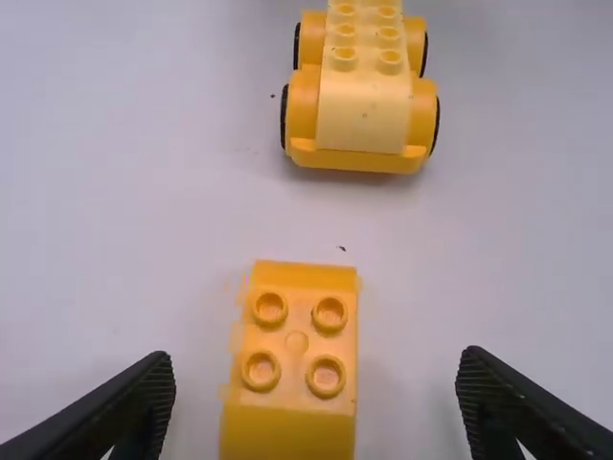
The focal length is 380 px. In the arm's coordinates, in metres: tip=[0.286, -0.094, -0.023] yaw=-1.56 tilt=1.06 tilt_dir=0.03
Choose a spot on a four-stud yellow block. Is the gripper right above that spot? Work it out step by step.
Four-stud yellow block: pixel (295, 359)
Spot straight below the gripper: (316, 369)
Offset right in the image ≈ -0.005 m
Offset up in the image ≈ 0.001 m
Image right, in the arm's axes = (cos(yaw), sin(yaw)) = (cos(-1.56), sin(-1.56)) = (0.011, -1.000)
Image up, in the arm's axes = (-sin(yaw), cos(yaw)) = (1.000, 0.011)
Move = offset right × image right + offset up × image up = -0.005 × (0.011, -1.000) + 0.001 × (1.000, 0.011) = (0.001, 0.005) m
Goal = tip + move = (0.286, -0.094) + (0.001, 0.005) = (0.287, -0.089) m
Distance to move = √(0.001² + 0.005²) = 0.005 m
Lined up (within 0.02 m)? 0.005 < 0.02, so yes
